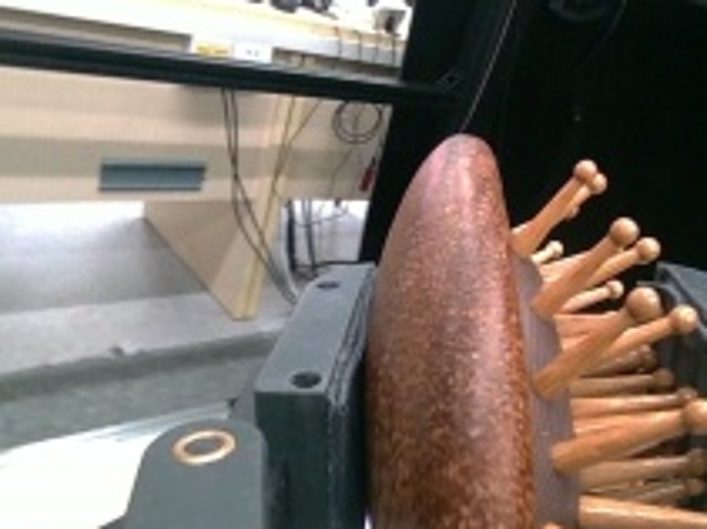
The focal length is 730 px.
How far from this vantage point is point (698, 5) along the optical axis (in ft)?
3.757

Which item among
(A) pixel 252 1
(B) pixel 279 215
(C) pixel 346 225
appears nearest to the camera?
(A) pixel 252 1

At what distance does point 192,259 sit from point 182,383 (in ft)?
1.566

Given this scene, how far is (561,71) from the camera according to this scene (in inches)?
56.84

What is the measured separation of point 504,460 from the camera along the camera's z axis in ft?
0.215

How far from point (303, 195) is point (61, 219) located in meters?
0.693

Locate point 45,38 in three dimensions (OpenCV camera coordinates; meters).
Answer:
(-0.385, -0.285, 0.971)

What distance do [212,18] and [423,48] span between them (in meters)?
0.390

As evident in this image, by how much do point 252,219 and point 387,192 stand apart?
36.2cm

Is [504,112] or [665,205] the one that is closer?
[665,205]

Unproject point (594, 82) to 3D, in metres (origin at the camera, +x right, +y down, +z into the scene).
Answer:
(0.486, -0.368, 1.419)

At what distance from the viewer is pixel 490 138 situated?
145.5cm

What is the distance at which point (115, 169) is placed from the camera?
1.461m

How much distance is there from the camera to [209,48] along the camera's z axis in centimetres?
140.0

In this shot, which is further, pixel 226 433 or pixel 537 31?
pixel 537 31

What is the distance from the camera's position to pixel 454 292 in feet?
0.253

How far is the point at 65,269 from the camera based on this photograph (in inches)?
71.14

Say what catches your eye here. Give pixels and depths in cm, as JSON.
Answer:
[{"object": "ball-tipped bristles", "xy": [621, 433], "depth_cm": 8.0}]
